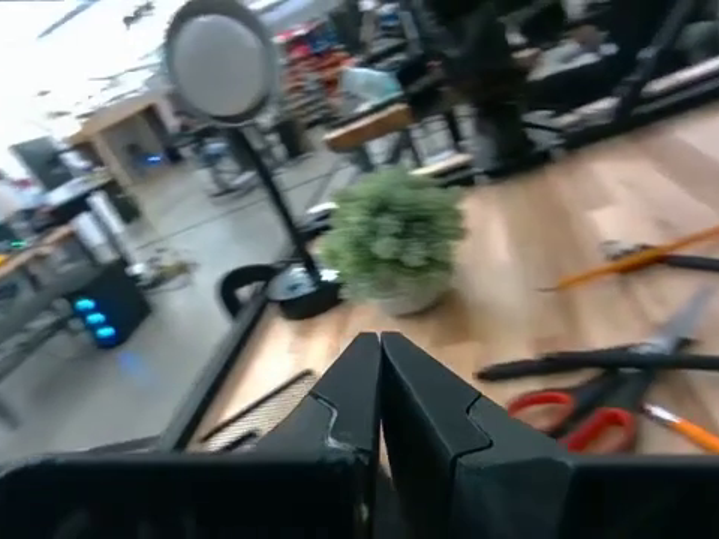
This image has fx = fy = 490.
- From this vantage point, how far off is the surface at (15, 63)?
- 4177 mm
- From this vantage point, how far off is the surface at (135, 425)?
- 2250 mm
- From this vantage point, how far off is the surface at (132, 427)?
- 2249 mm
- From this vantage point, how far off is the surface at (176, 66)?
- 455 mm
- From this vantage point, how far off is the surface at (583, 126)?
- 685 mm
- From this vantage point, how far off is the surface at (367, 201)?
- 441 mm
